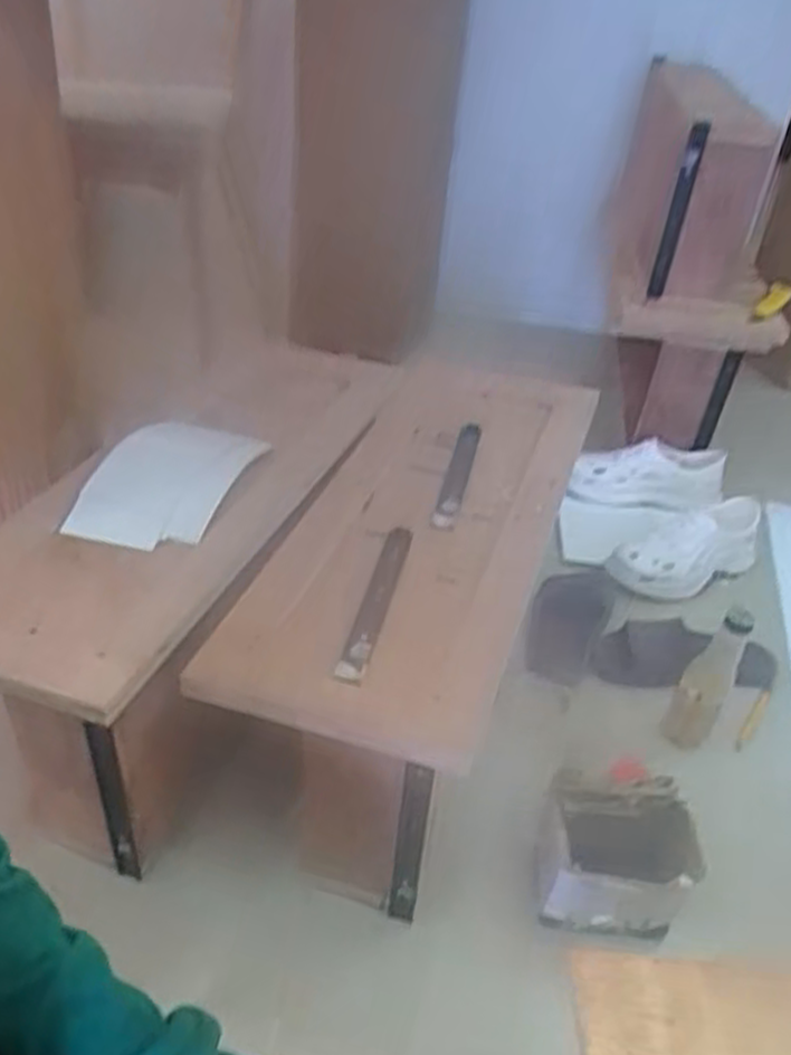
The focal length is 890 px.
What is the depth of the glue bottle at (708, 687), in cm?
103.2
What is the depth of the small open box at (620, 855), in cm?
89.0
